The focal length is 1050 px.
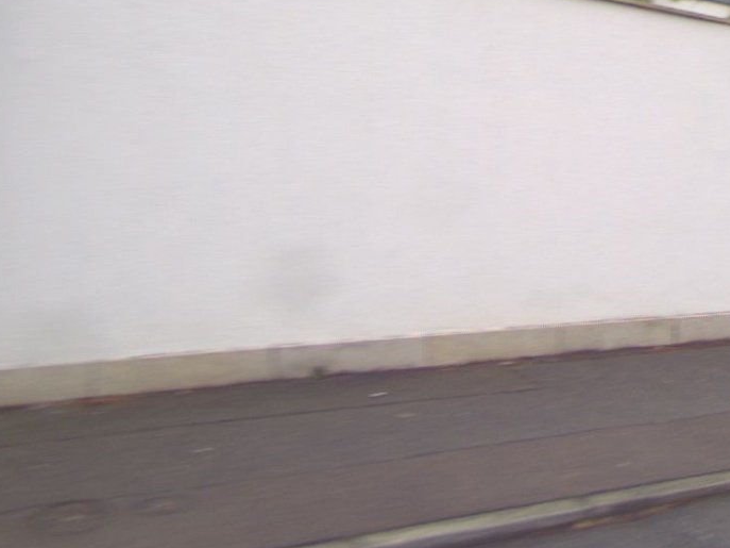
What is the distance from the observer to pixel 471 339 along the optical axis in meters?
7.14

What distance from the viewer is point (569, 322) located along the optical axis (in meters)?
7.41

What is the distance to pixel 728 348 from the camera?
776 cm

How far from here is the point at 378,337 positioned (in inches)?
272

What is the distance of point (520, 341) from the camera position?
7277mm

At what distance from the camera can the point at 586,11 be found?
719 centimetres
